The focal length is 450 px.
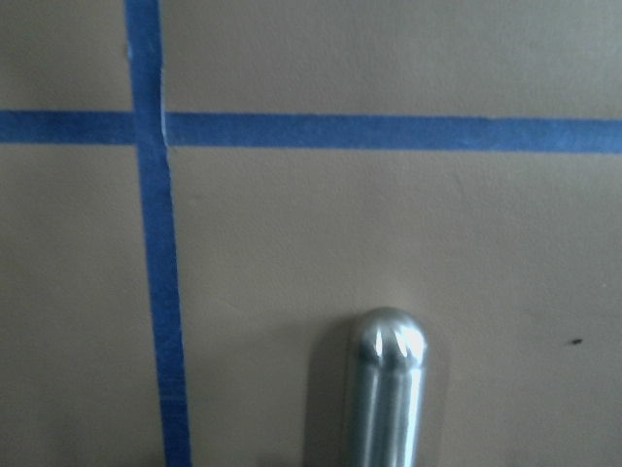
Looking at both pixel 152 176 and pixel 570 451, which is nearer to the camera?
pixel 152 176

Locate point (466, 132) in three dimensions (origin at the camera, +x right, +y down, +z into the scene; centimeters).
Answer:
(4.5, -3.0, 13.2)

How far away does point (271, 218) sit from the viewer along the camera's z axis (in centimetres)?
14.0

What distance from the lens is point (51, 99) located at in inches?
5.16

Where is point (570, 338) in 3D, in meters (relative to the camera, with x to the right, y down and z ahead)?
(0.086, 0.034, 0.150)

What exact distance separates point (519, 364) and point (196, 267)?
0.369ft

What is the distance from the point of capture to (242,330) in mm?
151

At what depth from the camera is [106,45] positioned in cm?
12.7

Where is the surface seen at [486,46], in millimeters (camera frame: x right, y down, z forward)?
(48, -53, 125)

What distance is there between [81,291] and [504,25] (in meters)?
0.151

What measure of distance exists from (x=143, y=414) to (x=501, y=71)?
162 mm

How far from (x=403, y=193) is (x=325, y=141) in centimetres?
2.8

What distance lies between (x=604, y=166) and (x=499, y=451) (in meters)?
0.104

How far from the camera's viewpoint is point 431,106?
0.130 metres

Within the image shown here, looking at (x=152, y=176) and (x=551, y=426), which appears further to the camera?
(x=551, y=426)

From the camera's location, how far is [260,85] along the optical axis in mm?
129

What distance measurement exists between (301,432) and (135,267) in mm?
82

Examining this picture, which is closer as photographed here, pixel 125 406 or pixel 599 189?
pixel 599 189

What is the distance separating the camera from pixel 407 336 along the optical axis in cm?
14.1

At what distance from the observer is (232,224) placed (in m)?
0.141

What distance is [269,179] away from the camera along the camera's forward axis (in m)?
0.137
